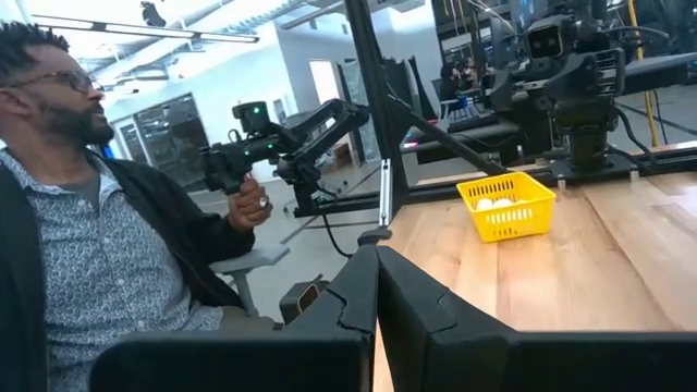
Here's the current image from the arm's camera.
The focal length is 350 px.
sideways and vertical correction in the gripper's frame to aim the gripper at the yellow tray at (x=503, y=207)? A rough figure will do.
21 cm right, 13 cm down
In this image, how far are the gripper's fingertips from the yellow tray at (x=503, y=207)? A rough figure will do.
44 cm
